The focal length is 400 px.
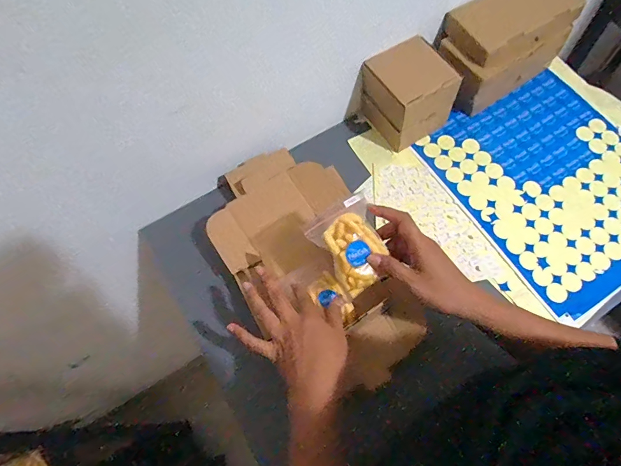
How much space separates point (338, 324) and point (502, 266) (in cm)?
28.1

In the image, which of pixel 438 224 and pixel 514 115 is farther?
pixel 514 115

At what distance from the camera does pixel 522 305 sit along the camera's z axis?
1.792 feet

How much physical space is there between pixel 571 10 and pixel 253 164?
1.887 feet

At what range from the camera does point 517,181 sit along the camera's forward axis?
2.053ft

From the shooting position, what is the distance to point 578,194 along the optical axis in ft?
1.985

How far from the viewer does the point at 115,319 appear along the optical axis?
0.986 metres

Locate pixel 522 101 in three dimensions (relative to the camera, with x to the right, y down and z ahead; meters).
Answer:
(0.385, -0.237, 0.688)

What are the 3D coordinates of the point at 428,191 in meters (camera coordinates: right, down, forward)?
(0.195, -0.067, 0.635)

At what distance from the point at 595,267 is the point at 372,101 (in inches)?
16.96

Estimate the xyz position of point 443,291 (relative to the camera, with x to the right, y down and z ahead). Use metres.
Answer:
(0.146, 0.064, 0.417)

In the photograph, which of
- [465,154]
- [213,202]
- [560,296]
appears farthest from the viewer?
[213,202]

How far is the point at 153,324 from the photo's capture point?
102.2 cm

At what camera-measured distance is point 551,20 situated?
2.092 feet

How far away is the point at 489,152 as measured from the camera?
2.142ft

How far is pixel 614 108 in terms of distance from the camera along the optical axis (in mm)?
653

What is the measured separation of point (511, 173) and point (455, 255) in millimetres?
183

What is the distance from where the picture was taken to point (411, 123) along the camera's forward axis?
60.5cm

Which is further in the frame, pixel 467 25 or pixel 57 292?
pixel 57 292

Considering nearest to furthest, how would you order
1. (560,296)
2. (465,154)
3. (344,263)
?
(344,263) < (560,296) < (465,154)

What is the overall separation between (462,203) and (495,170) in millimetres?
85

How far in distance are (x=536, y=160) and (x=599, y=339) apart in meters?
0.343

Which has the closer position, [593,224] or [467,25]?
[593,224]
